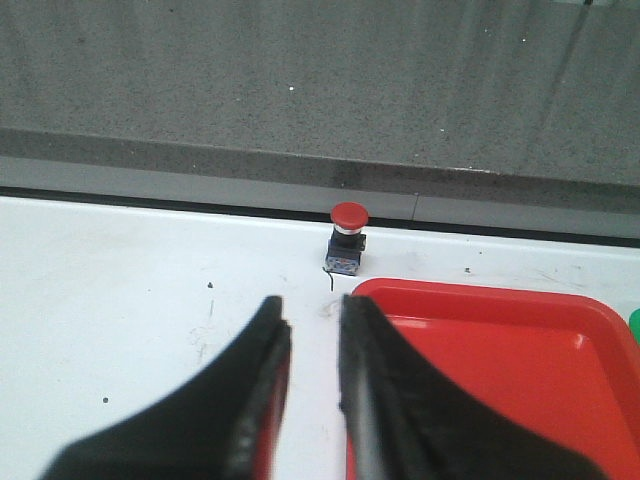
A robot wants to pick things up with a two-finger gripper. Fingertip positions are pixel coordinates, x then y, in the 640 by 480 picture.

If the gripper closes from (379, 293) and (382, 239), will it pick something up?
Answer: No

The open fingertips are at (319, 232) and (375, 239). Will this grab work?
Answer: Yes

